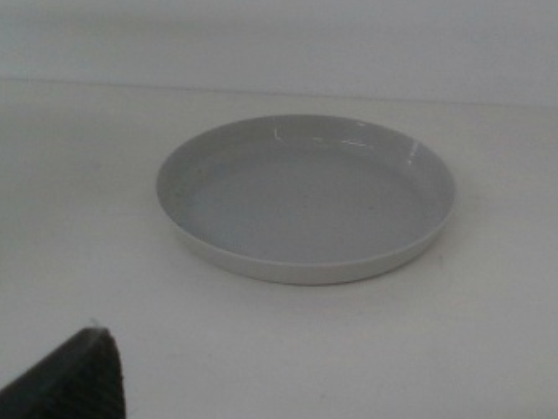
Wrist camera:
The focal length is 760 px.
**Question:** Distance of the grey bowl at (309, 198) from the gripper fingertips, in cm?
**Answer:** 35.9cm

